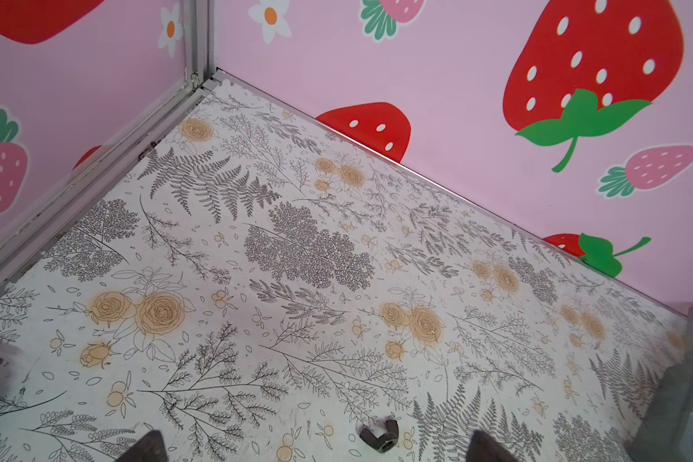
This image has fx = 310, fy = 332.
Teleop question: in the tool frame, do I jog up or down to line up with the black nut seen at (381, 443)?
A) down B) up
A
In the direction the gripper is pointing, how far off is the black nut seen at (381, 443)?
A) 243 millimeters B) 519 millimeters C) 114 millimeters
C
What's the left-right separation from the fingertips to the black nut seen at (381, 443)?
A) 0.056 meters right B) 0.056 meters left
A
